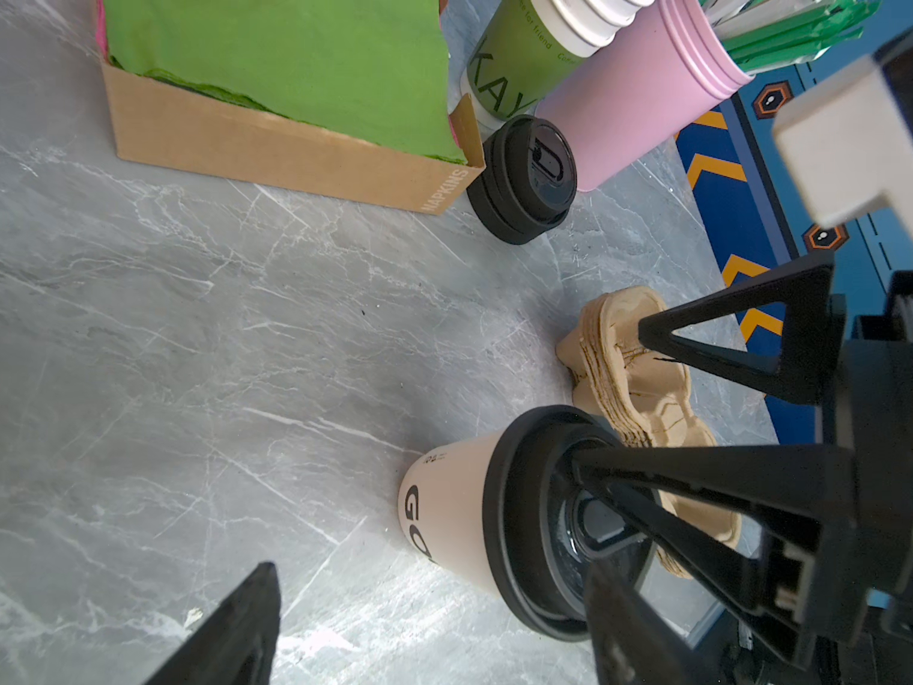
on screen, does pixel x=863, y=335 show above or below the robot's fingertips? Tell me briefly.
In the image, pixel x=863, y=335 is above the robot's fingertips.

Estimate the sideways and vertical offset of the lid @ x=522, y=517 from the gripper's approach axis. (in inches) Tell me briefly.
You'd move 1.3 in right and 1.4 in down.

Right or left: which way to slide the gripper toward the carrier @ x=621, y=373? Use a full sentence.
In the photo, the carrier @ x=621, y=373 is found to the right of the gripper.

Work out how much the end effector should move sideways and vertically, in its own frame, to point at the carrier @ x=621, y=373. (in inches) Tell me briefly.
Shift 5.4 in right and 2.3 in down.

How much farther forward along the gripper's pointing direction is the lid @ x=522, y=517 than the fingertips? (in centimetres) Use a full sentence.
The gripper's remaining advance to be level with the lid @ x=522, y=517 is 5.0 cm.

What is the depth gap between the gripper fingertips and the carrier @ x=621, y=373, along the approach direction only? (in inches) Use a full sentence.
Projected onto the approach axis, the distance from the fingertips to the carrier @ x=621, y=373 comes to 7.8 in.

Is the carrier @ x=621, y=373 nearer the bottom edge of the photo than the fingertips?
No.

